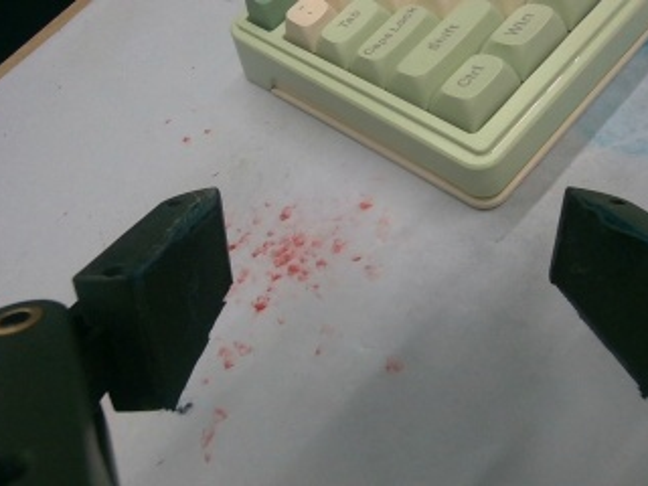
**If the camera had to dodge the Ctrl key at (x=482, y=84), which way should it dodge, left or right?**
left

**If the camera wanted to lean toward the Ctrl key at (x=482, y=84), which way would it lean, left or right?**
right

